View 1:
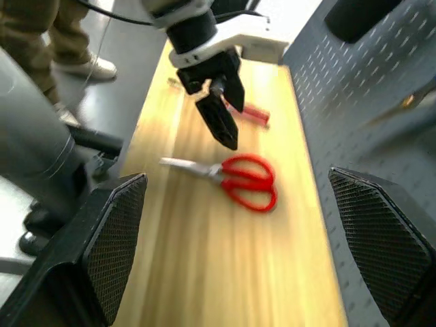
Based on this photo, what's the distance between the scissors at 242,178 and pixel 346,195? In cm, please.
27.3

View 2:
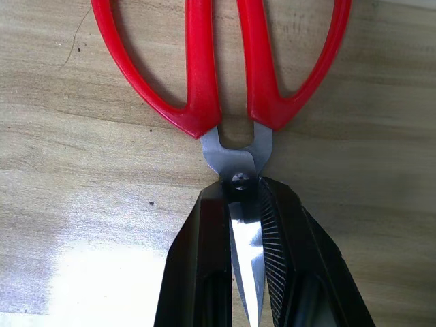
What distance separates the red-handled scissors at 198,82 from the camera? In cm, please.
10.0

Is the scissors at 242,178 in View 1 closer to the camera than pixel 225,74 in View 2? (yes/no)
No

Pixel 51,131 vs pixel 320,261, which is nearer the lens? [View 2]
pixel 320,261

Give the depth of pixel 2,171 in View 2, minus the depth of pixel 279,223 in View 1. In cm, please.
-24.4

